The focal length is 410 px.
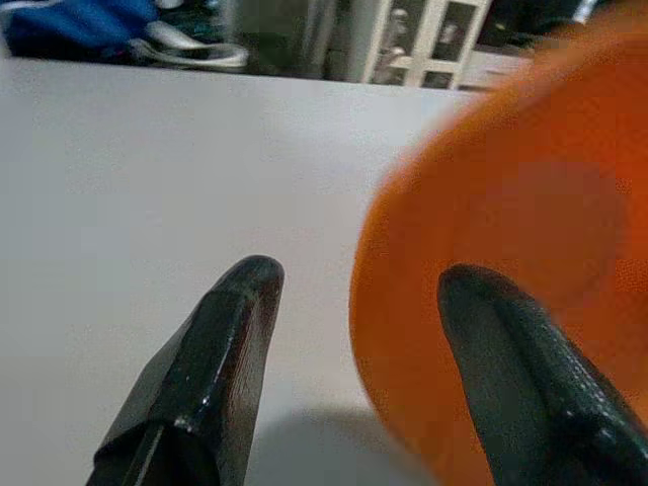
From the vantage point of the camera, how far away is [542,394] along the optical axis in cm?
6.1

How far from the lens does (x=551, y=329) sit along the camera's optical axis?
0.223 feet

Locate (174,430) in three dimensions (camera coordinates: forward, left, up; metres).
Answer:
(0.056, 0.021, -0.026)

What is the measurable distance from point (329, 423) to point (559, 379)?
134 millimetres

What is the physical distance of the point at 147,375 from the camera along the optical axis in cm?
6.5

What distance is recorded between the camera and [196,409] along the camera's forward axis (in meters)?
0.057

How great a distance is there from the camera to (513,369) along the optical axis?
0.221 ft

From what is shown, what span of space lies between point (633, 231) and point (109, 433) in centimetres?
19.0

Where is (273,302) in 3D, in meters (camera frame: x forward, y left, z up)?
(0.097, 0.013, -0.014)

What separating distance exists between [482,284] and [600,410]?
0.032 meters

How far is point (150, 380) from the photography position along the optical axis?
0.064 metres

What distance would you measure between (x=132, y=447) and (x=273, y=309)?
0.045 m

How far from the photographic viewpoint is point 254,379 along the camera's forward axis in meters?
0.079

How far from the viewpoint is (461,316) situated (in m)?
0.092

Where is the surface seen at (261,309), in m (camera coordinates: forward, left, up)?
(0.083, 0.014, -0.013)

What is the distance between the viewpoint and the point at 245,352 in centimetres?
7.0
